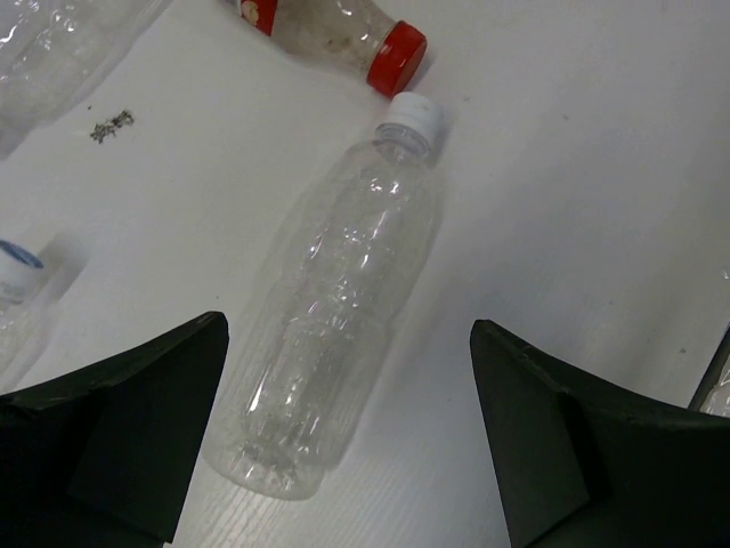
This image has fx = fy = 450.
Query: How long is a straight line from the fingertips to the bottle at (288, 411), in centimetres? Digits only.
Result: 12.5
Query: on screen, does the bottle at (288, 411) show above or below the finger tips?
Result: below
